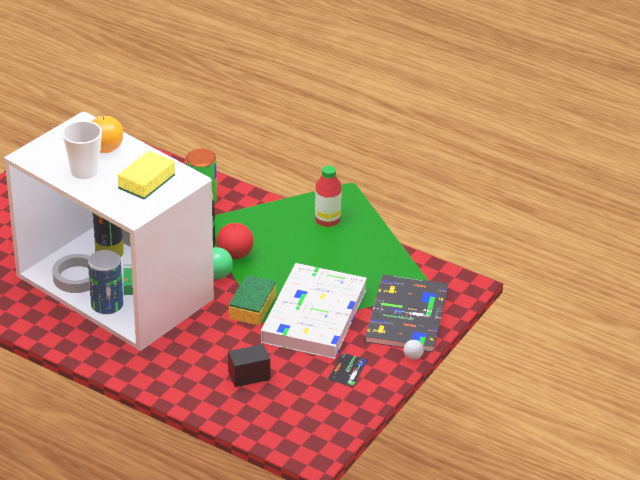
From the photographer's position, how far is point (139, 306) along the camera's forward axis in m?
3.70

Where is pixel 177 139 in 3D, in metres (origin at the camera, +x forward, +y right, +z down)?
(5.558, -0.421, -0.297)

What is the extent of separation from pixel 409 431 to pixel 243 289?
0.91 m

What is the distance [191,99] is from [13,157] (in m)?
2.00

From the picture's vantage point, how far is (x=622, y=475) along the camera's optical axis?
449.3cm

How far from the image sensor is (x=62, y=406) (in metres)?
4.64

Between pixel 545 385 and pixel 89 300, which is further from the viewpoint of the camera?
pixel 545 385

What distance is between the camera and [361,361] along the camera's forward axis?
3.75 metres

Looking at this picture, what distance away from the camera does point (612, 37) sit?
6056 mm

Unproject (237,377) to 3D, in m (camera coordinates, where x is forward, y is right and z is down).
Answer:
(3.670, -0.161, 0.268)

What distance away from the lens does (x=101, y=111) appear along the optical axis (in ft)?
18.59

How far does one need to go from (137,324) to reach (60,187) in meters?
0.31

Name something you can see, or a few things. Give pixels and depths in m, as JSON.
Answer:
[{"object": "cup", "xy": [83, 148], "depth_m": 3.646}]

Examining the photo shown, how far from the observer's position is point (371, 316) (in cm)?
383.7

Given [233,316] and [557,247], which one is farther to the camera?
[557,247]

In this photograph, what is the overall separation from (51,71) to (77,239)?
1.91 metres

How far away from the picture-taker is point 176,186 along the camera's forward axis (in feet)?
12.11

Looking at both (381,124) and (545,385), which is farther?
(381,124)
